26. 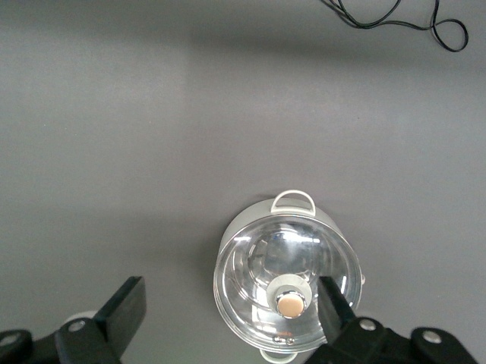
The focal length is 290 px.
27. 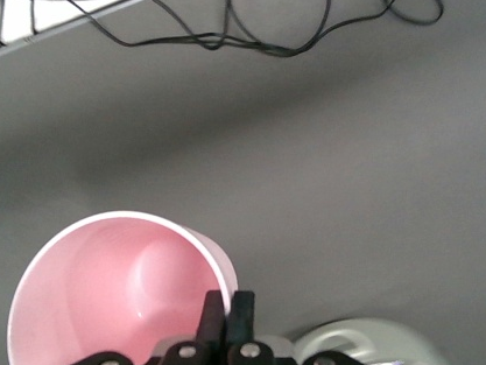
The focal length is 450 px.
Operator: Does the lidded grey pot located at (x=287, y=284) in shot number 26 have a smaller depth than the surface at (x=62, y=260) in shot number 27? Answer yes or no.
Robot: No
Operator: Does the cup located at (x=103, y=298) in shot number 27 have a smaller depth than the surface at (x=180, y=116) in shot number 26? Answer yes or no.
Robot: Yes
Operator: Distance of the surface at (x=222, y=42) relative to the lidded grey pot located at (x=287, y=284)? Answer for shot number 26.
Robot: ~0.44 m
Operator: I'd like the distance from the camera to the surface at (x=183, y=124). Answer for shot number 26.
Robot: ~0.57 m
